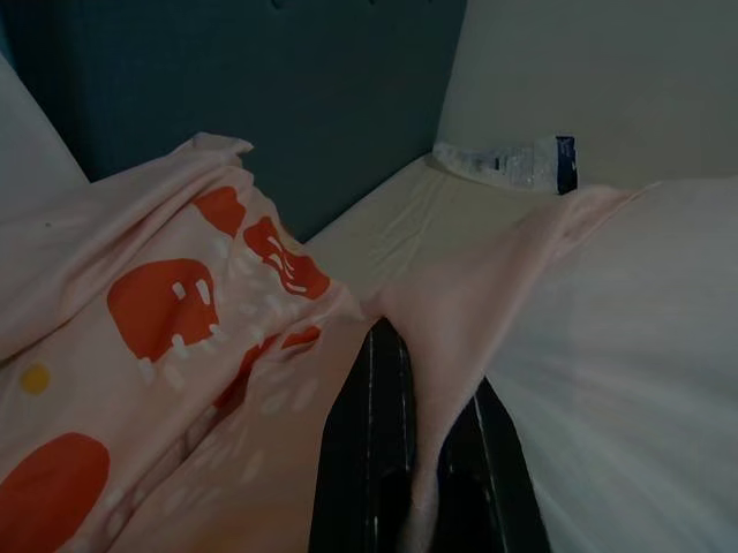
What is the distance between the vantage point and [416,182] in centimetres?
98.4

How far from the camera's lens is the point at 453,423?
0.074 metres

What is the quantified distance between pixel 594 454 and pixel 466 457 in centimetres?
4.8

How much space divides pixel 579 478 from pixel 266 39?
49.3 cm

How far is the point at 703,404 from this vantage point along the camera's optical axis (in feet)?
0.365

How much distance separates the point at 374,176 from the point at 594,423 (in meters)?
0.768

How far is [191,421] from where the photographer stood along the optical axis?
9.96 inches

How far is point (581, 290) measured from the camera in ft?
0.401

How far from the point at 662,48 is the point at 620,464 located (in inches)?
41.07

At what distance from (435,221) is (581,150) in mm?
408

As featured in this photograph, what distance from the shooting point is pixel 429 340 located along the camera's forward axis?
0.287ft

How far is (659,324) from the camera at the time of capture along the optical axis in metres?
0.123

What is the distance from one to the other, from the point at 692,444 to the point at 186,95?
0.447 meters

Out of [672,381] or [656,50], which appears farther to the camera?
[656,50]

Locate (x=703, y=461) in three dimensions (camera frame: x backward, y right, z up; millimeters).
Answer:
(-103, 73, -41)

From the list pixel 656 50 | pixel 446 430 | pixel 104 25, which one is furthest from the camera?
pixel 656 50

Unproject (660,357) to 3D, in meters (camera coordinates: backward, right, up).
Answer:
(-0.118, 0.073, -0.021)

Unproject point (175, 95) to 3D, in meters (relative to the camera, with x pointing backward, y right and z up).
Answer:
(-0.416, -0.175, 0.160)

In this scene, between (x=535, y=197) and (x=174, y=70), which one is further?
(x=535, y=197)

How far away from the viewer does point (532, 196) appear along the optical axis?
1.022 meters

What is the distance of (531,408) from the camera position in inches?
4.14

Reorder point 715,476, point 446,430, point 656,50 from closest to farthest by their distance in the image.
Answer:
1. point 446,430
2. point 715,476
3. point 656,50

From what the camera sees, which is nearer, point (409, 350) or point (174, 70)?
point (409, 350)
